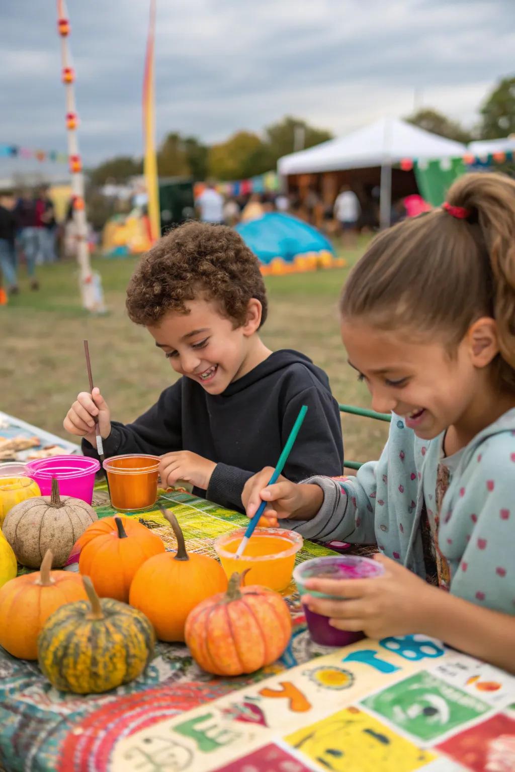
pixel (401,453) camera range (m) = 1.37
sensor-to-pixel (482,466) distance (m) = 1.09
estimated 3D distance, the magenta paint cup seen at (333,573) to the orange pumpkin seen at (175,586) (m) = 0.16
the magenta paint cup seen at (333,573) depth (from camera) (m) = 1.11
